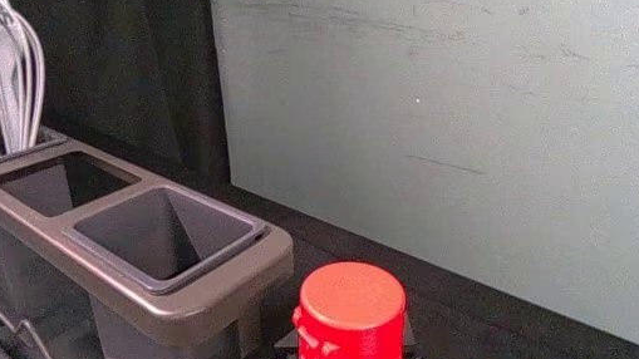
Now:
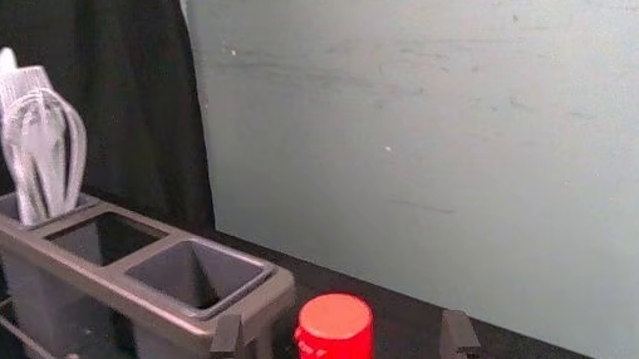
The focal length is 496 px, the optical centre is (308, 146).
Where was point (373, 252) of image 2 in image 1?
[395, 213]
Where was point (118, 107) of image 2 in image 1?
[129, 49]
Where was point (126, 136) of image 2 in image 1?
[137, 80]
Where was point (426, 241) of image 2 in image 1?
[453, 203]
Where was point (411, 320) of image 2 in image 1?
[436, 292]
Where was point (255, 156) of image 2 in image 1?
[273, 105]
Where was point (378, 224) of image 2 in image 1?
[402, 182]
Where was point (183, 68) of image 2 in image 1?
[198, 8]
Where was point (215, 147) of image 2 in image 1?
[231, 95]
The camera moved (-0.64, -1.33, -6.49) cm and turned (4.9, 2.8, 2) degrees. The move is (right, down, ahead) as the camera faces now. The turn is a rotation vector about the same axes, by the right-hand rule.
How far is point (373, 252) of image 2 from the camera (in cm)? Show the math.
In image 1: (395, 213)
Lens distortion: small
Without the rotation = (395, 213) rotated by (-4.9, -2.8, -2) degrees = (374, 253)
Shift in x = 374 − 373 = 1 px, too small to triangulate
Estimated depth ≈ 88.2 cm
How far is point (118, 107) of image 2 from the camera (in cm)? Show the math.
In image 1: (129, 49)
Lens distortion: small
Without the rotation = (129, 49) rotated by (-4.9, -2.8, -2) degrees = (101, 98)
Shift in x = 101 − 118 = -17 px
Pixels from centre = 101 − 308 = -207 px
Depth = (focal length × move right − pixels from centre × move ahead) / shift = (496 × (-0.64) − (-207) × (-6.49)) / (-17) = (-317.44 − 1343.43) / (-17) = -1660.87 / (-17) = 97.7 cm
